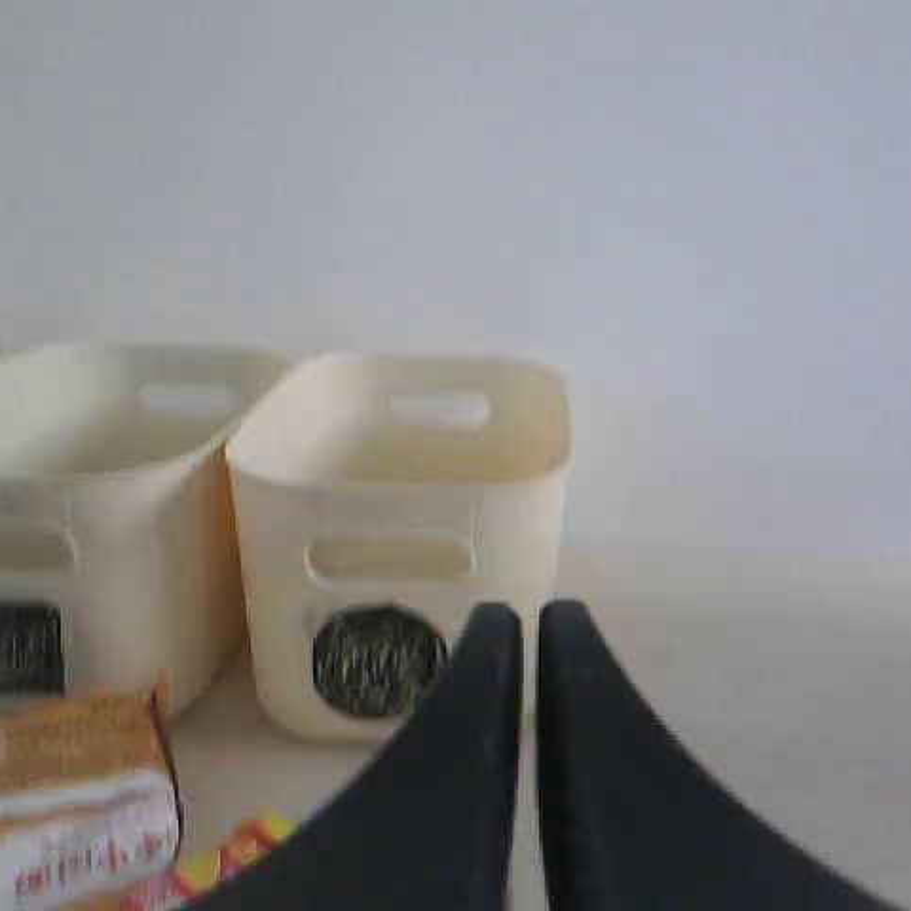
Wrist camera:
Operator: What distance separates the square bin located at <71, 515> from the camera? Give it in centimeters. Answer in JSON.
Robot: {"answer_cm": 42.8}
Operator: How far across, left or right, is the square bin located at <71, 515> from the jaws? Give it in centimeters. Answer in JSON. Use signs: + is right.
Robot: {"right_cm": -21.0}
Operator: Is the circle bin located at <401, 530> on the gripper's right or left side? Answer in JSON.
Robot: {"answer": "left"}
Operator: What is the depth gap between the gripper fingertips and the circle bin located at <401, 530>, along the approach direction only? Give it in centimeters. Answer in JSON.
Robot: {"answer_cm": 29.0}
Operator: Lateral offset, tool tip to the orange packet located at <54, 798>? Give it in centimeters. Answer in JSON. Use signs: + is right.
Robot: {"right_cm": -18.5}
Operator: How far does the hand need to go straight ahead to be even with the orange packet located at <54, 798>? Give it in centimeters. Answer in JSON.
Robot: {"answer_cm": 19.0}
